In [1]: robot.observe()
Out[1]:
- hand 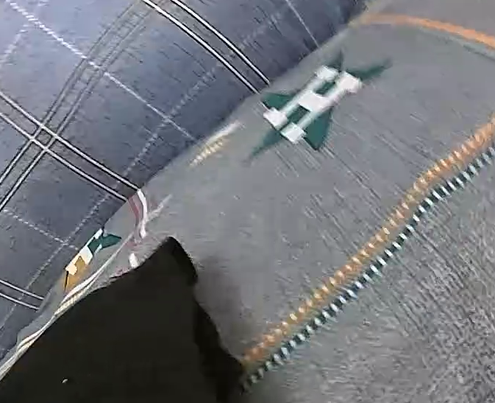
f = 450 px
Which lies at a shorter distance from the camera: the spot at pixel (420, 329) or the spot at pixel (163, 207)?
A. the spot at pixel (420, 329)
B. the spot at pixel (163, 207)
A. the spot at pixel (420, 329)
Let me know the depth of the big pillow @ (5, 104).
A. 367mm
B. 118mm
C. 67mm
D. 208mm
A. 367mm
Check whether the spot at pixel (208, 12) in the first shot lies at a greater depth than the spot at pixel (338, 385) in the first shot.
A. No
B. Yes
B. Yes
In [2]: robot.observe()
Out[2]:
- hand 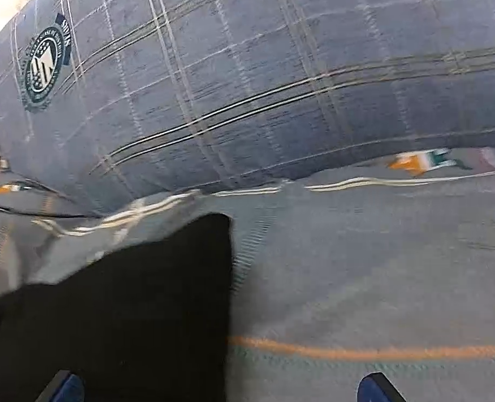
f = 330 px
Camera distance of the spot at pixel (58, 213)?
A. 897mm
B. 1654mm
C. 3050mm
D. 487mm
D. 487mm
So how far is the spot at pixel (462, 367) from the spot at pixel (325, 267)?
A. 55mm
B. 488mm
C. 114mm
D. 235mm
C. 114mm
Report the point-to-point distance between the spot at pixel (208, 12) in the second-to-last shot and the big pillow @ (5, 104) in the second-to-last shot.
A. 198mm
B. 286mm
A. 198mm
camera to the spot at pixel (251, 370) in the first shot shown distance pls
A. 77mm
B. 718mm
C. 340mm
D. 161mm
D. 161mm
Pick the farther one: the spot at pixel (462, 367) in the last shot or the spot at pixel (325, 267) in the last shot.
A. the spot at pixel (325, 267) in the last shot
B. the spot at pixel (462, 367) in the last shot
A. the spot at pixel (325, 267) in the last shot
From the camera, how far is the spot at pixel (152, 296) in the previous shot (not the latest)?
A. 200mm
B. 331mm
A. 200mm
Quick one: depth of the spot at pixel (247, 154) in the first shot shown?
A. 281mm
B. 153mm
A. 281mm
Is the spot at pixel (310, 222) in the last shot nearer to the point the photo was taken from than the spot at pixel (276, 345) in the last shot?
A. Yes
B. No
B. No
